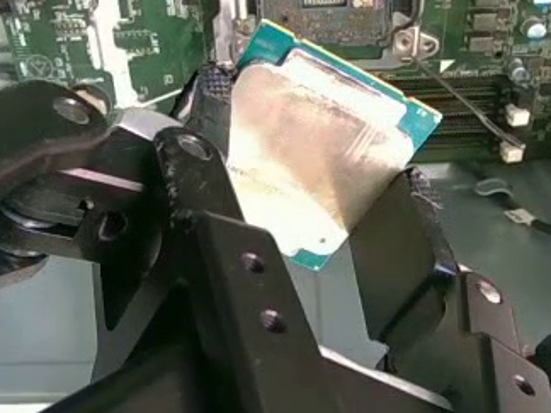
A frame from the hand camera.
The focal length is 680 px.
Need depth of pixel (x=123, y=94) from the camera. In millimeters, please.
I'd say 265 millimeters.
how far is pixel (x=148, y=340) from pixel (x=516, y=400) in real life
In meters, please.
roughly 0.050 meters
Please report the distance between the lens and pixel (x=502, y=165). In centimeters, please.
Its depth is about 33.7 centimeters.
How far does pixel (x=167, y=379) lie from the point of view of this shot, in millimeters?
That's 74 millimeters.
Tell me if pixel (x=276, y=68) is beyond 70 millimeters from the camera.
Yes
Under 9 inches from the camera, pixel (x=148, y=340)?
Yes
